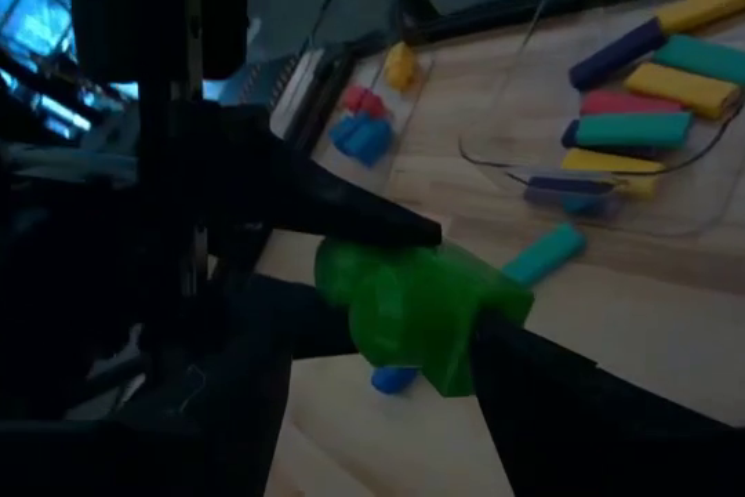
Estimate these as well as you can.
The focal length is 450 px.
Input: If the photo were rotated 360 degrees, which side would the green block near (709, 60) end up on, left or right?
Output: right
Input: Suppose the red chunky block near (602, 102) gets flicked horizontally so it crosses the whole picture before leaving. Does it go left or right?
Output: left
